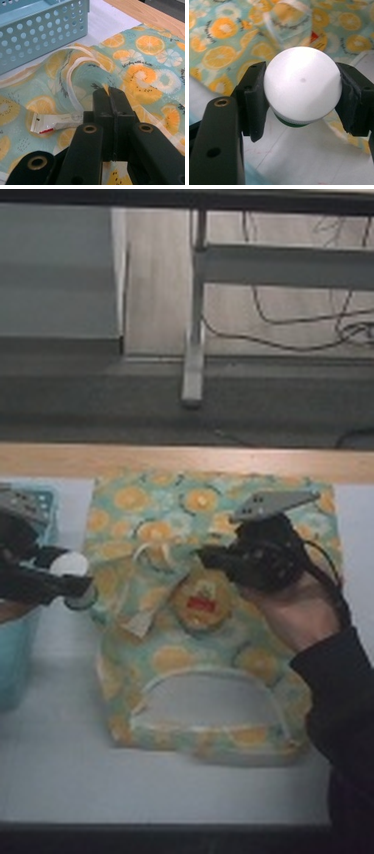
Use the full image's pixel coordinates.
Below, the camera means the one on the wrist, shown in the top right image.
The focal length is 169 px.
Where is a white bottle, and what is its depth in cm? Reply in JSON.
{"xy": [301, 90], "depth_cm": 8.0}
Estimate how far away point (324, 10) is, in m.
0.340
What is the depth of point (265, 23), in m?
0.182
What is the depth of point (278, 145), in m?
0.233
